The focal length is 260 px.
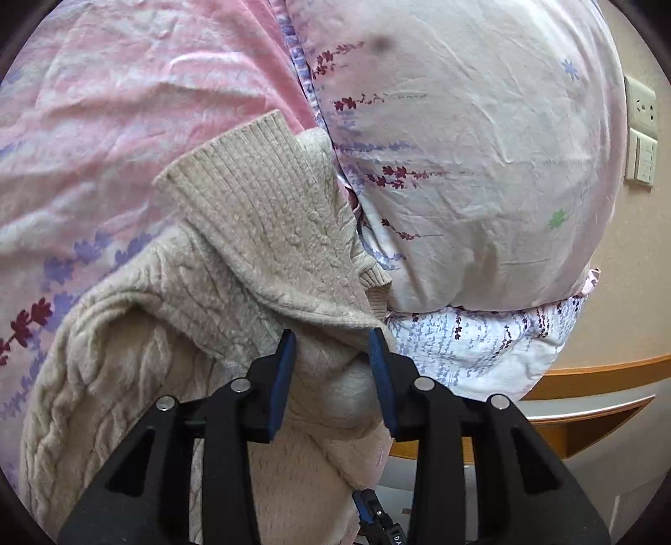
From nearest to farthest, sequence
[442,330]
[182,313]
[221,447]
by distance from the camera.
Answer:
[221,447] → [182,313] → [442,330]

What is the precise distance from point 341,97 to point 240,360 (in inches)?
7.14

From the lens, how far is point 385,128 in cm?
16.1

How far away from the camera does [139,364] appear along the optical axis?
0.066 meters

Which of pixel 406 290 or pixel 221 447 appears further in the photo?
pixel 406 290

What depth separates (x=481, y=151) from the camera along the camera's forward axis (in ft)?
0.478

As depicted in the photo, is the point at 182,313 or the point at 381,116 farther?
the point at 381,116

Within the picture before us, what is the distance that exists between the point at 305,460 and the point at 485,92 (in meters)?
0.321

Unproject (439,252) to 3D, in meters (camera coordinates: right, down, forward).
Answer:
(0.099, -0.020, 0.228)

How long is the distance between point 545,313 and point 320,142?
429 mm

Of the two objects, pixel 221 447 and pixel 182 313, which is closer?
pixel 221 447

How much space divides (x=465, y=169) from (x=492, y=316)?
0.281 m

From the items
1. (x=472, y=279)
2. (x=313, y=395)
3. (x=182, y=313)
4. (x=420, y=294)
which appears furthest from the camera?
(x=420, y=294)

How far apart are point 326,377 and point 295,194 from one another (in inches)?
3.87

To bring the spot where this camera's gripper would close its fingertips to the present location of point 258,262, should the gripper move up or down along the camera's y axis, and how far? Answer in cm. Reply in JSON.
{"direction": "up", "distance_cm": 3.9}

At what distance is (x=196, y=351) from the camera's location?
9.0 centimetres

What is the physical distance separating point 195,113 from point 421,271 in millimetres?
236

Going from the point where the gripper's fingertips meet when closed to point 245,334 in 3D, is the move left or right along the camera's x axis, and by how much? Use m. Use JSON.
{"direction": "left", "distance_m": 0.038}

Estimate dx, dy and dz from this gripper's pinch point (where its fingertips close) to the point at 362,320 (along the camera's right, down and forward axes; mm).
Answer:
(13, -13, -13)

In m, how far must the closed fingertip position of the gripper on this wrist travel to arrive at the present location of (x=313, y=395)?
0.035

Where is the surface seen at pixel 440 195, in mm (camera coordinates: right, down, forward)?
(84, -62, 184)

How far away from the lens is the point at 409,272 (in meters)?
0.264

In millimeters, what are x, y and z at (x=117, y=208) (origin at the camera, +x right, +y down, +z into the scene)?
(-80, -24, 68)

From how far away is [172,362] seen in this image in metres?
0.078

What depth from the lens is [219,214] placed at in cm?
8.9

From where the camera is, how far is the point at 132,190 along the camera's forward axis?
73mm

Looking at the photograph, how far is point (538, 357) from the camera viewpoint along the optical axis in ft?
1.179
